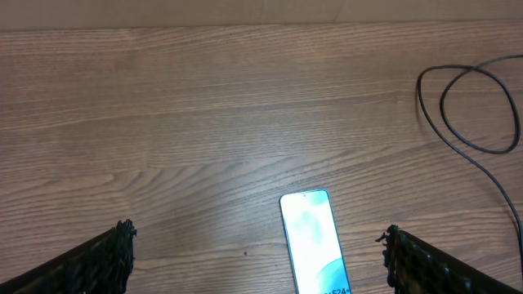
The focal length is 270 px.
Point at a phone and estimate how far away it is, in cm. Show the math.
Location: (315, 240)
Opposite edges: (288, 249), (338, 240)
Size in pixels = sqrt((338 - 288)^2 + (249 - 240)^2) = 51 px
Physical size: about 7.5 cm
Distance from the camera = focal length * physical size / size in pixels = 270 * 7.5 / 51 = 39.7 cm
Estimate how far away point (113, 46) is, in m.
0.44
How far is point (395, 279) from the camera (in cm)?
9.2
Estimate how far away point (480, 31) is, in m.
0.55
